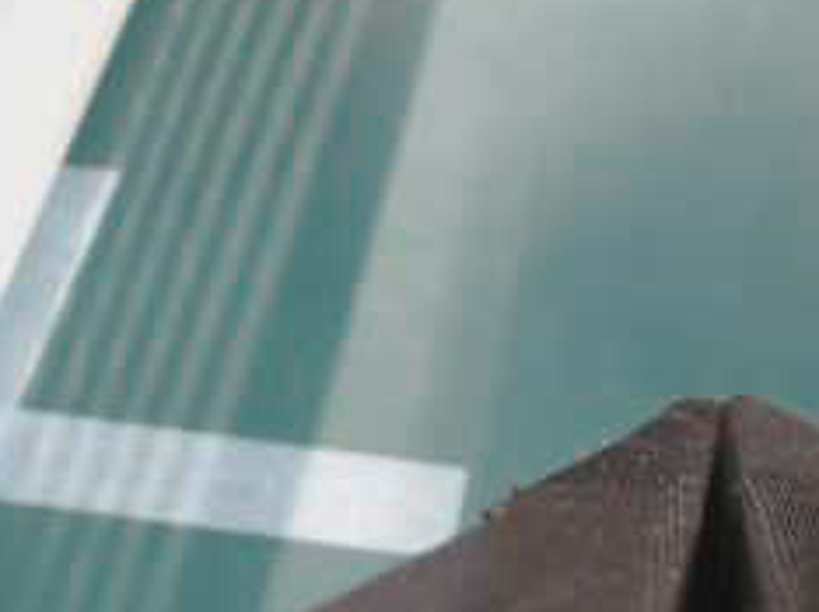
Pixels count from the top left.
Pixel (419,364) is 0.0 cm above the table.
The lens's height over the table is 25.4 cm.
